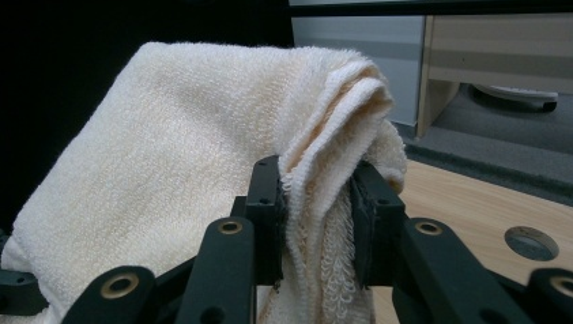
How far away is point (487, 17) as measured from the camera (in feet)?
3.584

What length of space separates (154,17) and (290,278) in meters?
1.110

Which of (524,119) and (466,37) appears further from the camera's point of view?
(524,119)

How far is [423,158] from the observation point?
1.391 meters

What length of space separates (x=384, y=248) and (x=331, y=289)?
0.064ft

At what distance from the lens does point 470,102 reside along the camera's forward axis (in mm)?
1711

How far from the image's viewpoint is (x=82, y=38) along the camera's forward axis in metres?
0.827

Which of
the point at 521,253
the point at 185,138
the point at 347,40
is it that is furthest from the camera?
the point at 347,40

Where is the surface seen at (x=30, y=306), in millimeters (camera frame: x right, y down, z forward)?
(-124, 70, 143)

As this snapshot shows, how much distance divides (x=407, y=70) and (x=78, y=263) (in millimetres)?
1487

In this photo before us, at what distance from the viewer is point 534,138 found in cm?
136.2

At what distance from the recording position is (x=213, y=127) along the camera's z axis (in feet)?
0.344

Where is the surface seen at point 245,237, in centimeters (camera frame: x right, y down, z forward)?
(-0.9, 1.7, 6.6)

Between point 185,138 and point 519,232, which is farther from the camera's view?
point 519,232

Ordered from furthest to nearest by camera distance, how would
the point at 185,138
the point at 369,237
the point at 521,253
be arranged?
1. the point at 521,253
2. the point at 185,138
3. the point at 369,237

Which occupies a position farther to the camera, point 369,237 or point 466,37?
point 466,37

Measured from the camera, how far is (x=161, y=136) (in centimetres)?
11.4

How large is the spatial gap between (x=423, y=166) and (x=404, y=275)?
1.503 feet

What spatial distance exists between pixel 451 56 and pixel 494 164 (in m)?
0.502

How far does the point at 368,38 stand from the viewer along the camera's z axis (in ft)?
4.520

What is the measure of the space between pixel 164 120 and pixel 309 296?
0.084 meters

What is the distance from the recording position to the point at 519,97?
1.531 meters

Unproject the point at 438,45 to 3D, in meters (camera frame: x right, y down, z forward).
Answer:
(0.646, -0.493, 1.248)
